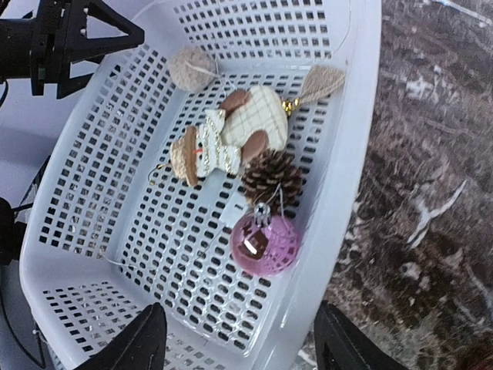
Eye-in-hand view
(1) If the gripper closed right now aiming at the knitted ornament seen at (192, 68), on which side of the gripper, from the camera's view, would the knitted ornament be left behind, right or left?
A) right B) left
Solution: B
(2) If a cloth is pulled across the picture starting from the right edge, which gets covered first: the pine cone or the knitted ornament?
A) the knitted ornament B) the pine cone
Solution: B
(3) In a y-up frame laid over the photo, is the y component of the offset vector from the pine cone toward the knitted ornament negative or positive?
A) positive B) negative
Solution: A
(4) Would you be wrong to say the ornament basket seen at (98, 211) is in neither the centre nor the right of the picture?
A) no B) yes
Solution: A
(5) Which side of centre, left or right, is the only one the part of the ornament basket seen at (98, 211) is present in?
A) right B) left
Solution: B
